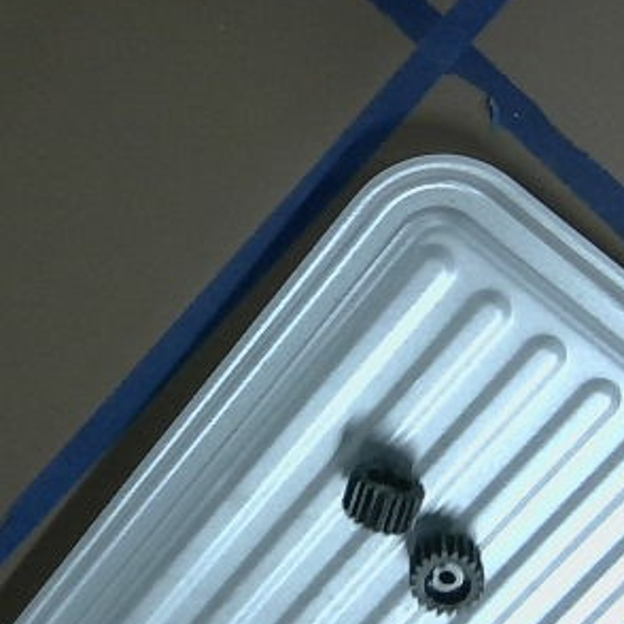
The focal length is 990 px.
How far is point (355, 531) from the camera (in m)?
0.290
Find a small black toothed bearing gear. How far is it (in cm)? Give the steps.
Location: (446, 561)
Opposite edges: (447, 533), (447, 612)
Size in pixels = 612 − 533 = 79 px
Actual size ≈ 2.3 cm
Distance from the camera = focal length × actual size / size in pixels = 990 × 2.3 / 79 = 28.8 cm
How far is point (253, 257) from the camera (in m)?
0.274
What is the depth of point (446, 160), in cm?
25.8
